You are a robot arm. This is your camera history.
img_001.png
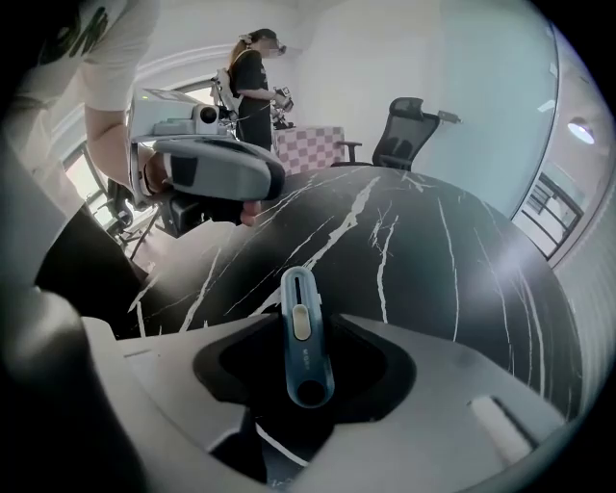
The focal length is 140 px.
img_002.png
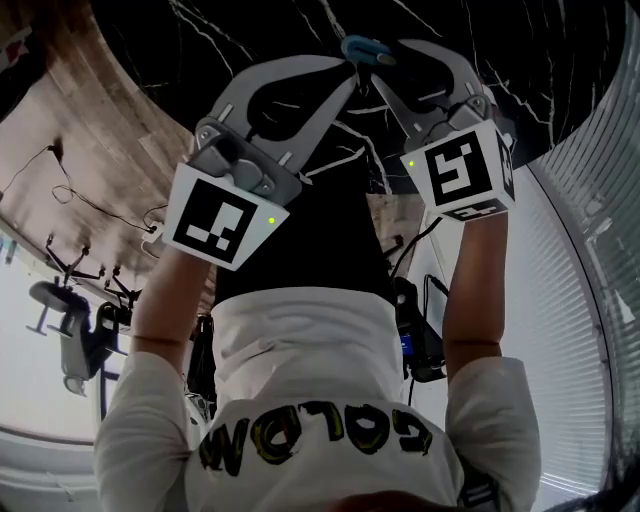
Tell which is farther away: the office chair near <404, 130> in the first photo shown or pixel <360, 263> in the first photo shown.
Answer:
The office chair near <404, 130> in the first photo shown.
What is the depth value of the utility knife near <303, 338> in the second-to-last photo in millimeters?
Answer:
86 millimetres.
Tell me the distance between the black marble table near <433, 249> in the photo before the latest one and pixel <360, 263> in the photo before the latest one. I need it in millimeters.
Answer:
106 millimetres.
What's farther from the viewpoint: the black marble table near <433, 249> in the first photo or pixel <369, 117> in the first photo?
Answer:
Pixel <369, 117> in the first photo.
